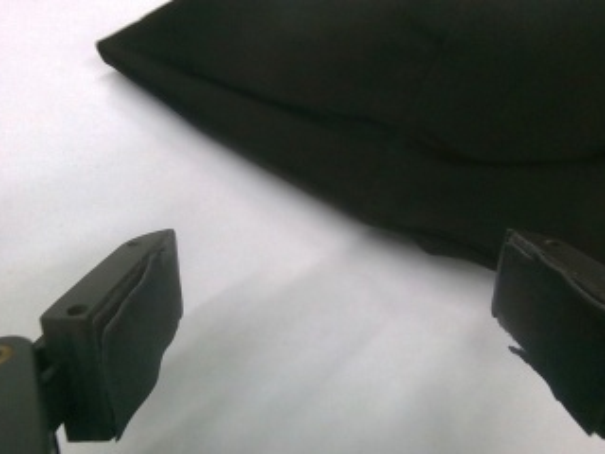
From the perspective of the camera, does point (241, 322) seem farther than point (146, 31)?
No

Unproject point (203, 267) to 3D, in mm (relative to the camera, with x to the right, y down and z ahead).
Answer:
(-32, 13, 133)

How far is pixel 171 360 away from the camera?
4.63 inches

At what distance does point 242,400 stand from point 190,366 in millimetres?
18

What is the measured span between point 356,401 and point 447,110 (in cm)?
12.4

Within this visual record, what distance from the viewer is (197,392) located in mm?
114

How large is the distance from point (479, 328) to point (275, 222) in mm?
77

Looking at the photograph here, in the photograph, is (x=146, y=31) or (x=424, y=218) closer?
(x=424, y=218)

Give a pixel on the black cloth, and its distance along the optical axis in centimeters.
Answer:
(426,104), 17.5 centimeters

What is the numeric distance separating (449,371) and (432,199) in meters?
0.057

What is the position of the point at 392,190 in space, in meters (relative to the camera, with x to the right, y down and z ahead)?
(0.031, -0.013, 0.144)

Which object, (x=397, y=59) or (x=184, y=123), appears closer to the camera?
(x=184, y=123)

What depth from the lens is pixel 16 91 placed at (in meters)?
0.155

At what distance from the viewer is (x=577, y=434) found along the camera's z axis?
12.5 cm

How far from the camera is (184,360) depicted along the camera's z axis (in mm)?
118

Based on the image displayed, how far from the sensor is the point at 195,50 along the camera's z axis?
169mm

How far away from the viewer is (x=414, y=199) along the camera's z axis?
143mm

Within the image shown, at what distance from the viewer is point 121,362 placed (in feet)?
0.222
